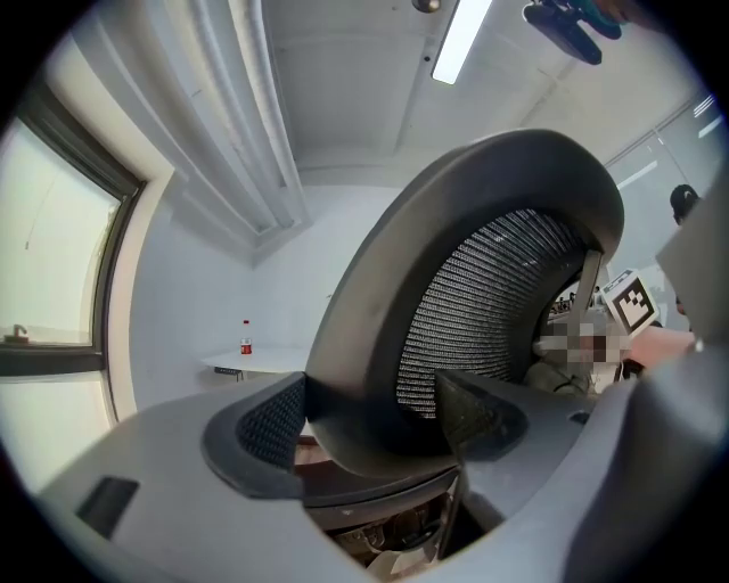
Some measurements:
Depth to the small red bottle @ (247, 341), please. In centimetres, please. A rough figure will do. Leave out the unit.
83
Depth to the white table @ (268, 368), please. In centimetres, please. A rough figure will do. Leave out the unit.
70
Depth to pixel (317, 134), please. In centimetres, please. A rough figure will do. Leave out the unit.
160
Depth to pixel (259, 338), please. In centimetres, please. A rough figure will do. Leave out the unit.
126
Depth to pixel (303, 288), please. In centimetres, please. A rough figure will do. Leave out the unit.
139
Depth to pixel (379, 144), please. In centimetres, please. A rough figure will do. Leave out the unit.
174
